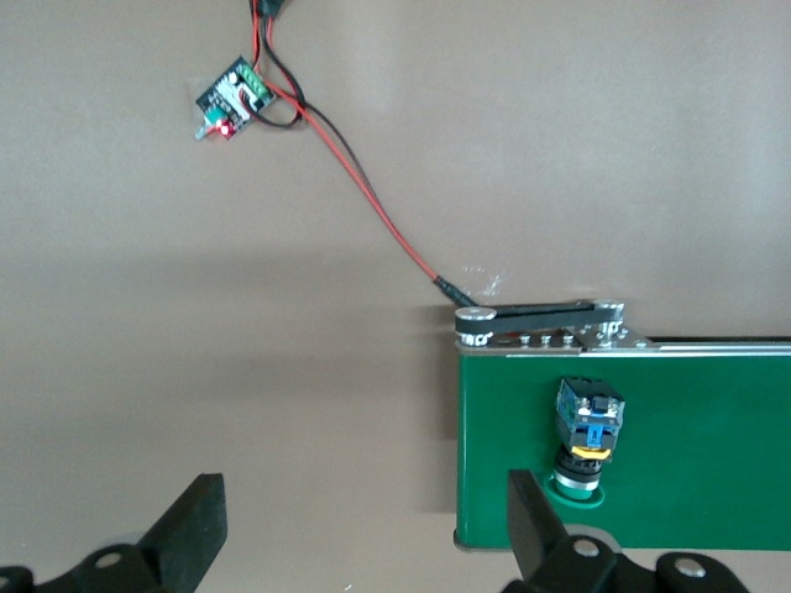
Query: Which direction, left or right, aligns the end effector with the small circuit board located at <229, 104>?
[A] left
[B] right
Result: [A] left
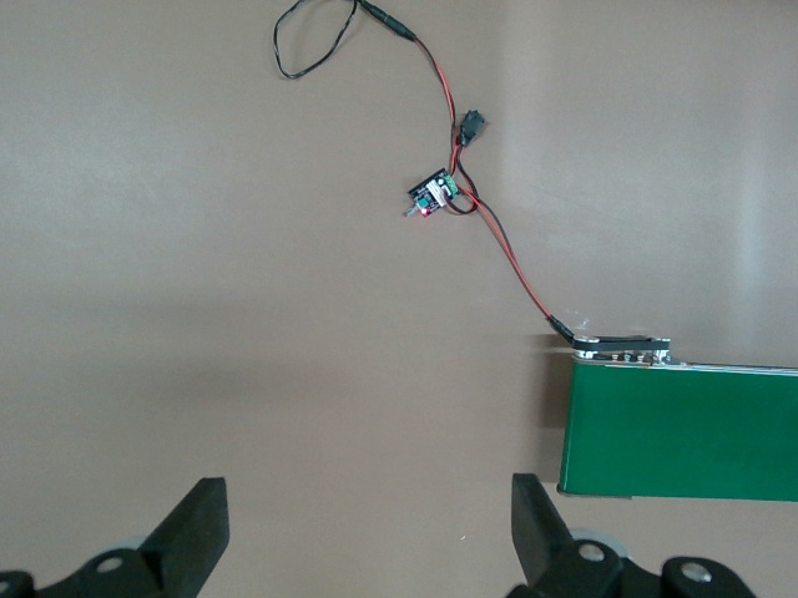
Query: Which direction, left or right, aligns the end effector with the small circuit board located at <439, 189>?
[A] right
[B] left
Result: [A] right
